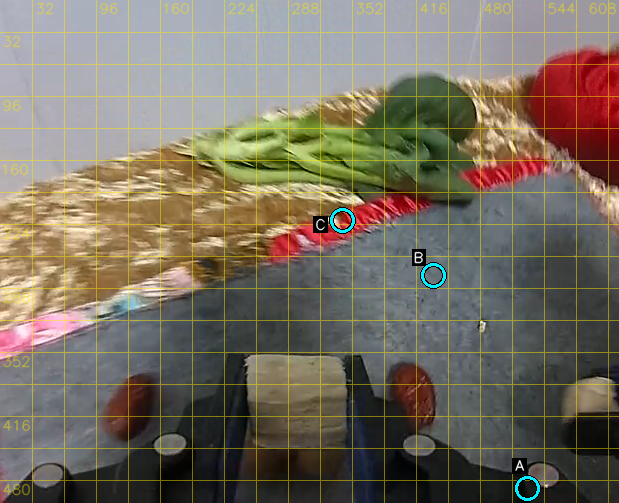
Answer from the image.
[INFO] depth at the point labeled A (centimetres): 6
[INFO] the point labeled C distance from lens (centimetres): 21
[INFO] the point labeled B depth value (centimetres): 20
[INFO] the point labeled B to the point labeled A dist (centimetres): 14
